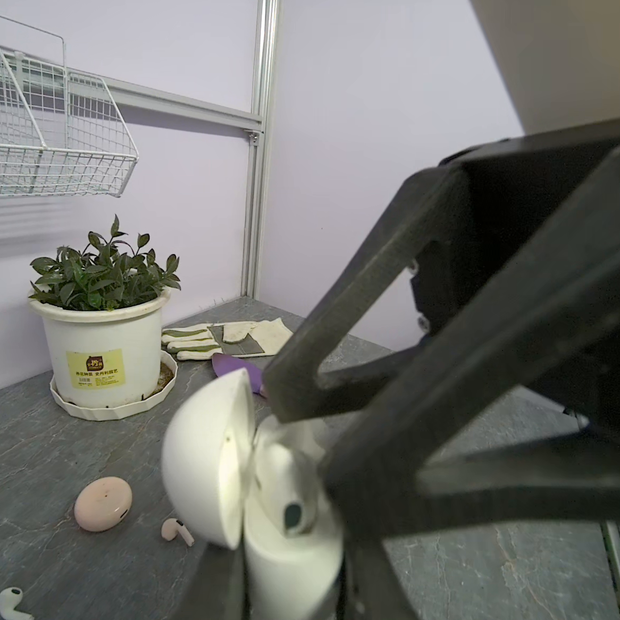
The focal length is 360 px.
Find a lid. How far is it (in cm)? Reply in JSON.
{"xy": [209, 435], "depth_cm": 7.4}
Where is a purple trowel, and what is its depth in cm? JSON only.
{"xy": [223, 359], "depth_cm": 60.0}
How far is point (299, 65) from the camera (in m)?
0.775
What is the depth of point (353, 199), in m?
0.781
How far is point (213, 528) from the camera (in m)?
0.067
